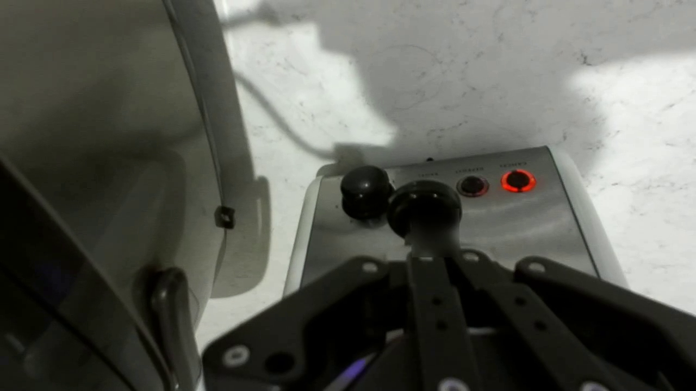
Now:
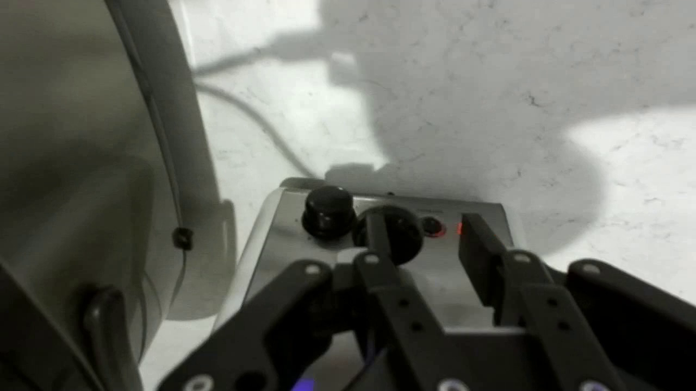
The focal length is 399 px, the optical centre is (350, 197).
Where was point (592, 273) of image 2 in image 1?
on the gripper
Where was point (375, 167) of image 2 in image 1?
[414, 138]
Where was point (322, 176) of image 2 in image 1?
[358, 150]
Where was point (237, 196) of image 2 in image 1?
[272, 172]
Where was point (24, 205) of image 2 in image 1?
[95, 190]
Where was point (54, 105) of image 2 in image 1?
[113, 86]
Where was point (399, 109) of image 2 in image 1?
[443, 75]
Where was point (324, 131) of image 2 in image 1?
[363, 101]
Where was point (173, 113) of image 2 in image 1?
[207, 90]
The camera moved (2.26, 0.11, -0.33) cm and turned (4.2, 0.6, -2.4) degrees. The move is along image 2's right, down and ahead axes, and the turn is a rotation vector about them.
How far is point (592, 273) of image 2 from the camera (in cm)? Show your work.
Same point in image 1: it moves with the camera, so can't triangulate
Depth by eye ≈ 11.6 cm
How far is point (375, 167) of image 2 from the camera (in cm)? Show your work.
Same point in image 1: (414, 138)
Lens distortion: small
With the camera's turn undone = (414, 138) rotated by (-4.2, -0.6, 2.4) degrees = (411, 170)
Disparity in x = 411 − 375 = 36 px
Pixels from centre = 411 − 350 = 61 px
Depth = (focal length × move right − pixels from centre × move ahead) ÷ disparity = (399 × 2.26 − 61 × (-0.33)) ÷ 36 = (901.74 − (-20.13)) ÷ 36 = 921.87 ÷ 36 = 25.6 cm
